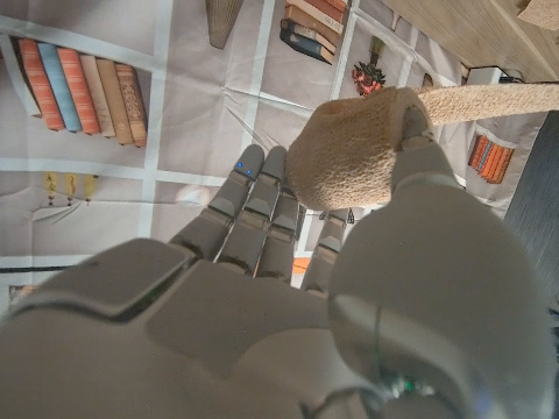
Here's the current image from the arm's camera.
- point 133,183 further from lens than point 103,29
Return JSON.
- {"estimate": true}
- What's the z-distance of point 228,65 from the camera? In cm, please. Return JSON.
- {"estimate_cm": 45.6}
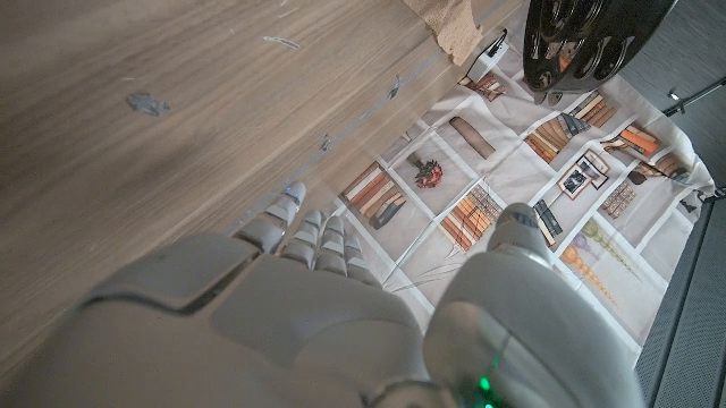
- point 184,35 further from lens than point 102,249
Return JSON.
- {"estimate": false}
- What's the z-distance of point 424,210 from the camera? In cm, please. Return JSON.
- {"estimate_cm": 70.4}
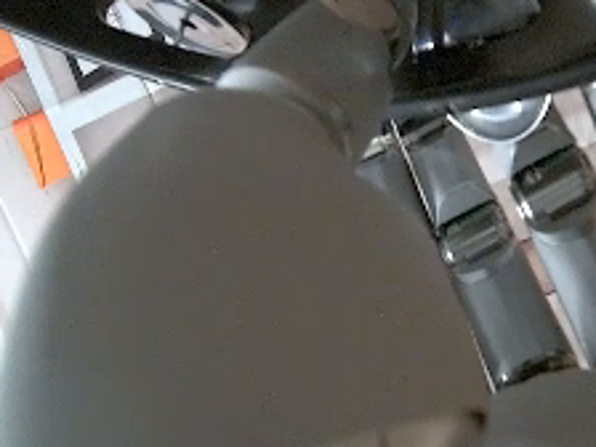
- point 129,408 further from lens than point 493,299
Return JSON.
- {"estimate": false}
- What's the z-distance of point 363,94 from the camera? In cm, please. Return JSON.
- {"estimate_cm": 8.5}
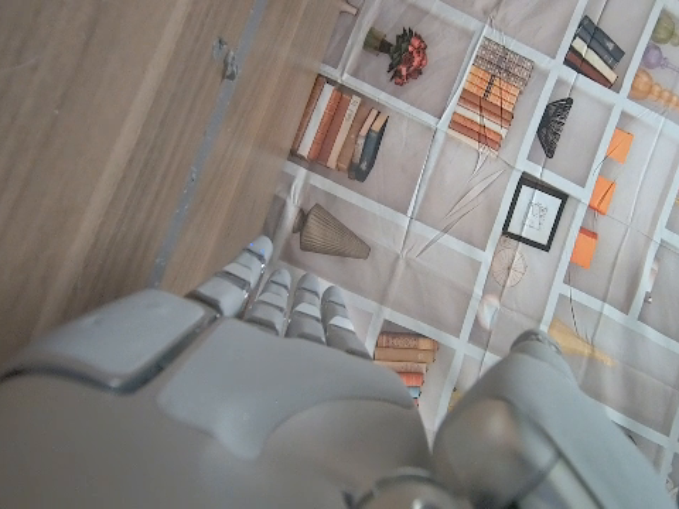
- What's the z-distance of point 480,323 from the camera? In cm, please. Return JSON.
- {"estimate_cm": 54.2}
